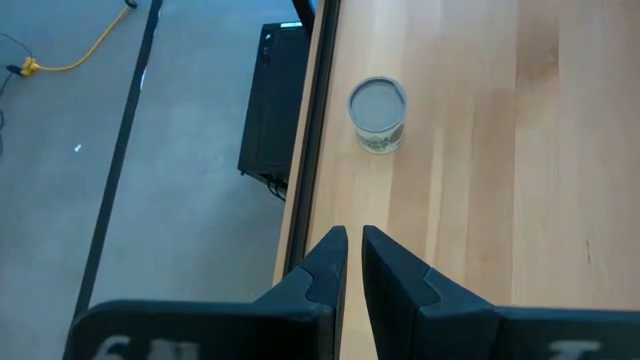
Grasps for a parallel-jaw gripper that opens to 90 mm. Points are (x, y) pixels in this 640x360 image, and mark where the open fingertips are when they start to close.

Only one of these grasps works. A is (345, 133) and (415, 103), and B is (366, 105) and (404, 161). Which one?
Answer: A

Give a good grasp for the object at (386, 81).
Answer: [[343, 123], [416, 109]]

